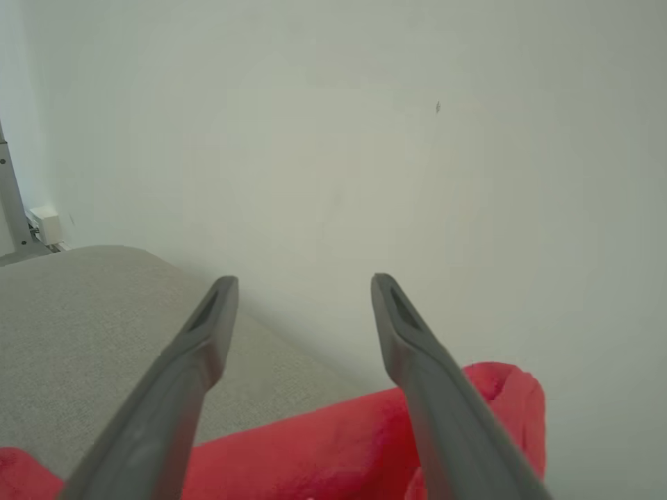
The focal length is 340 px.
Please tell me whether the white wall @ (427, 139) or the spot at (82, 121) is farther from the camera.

The spot at (82, 121)

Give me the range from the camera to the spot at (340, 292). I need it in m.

0.449 m

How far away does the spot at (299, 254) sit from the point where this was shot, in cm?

47.0 cm

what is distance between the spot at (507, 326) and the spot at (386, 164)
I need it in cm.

20.8 cm

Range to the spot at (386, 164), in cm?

37.5 cm

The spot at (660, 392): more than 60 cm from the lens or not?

No

